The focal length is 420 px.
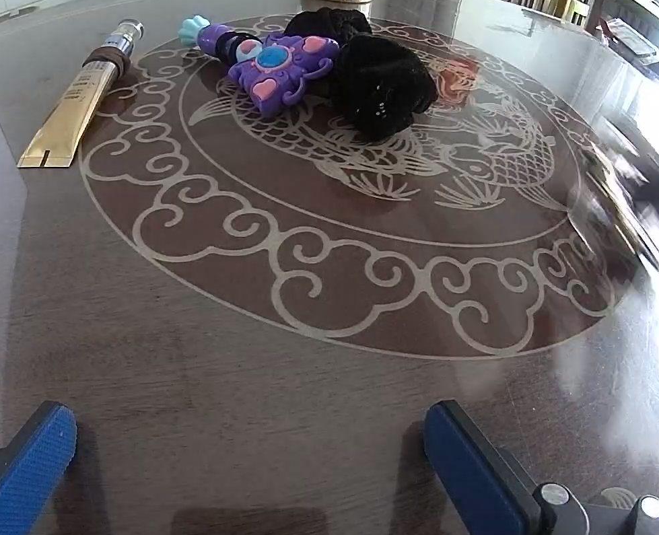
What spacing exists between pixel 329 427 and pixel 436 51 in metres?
0.32

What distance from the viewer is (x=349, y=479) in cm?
10.6

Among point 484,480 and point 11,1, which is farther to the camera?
point 11,1

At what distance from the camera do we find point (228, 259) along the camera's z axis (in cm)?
14.6

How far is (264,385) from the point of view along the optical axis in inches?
4.69

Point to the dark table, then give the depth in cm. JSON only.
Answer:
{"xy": [190, 346], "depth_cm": 12.3}

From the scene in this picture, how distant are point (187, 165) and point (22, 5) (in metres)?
2.89

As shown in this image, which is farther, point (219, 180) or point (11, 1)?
point (11, 1)

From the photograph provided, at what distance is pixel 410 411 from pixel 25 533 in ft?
0.36

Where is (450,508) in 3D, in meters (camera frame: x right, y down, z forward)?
(0.039, 0.069, 0.104)

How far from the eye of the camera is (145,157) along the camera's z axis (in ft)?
0.58

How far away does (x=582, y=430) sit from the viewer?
0.12m

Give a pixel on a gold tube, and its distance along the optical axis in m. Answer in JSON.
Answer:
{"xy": [83, 103], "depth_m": 0.183}

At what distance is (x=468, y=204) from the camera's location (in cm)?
18.5

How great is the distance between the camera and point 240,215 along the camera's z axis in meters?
0.16

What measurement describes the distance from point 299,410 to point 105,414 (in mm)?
58

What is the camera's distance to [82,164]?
0.17 meters

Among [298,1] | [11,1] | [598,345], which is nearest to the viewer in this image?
[598,345]

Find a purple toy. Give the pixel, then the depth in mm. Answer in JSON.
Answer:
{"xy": [278, 66], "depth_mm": 197}

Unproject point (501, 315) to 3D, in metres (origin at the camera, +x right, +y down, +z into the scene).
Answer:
(0.067, 0.017, 0.149)
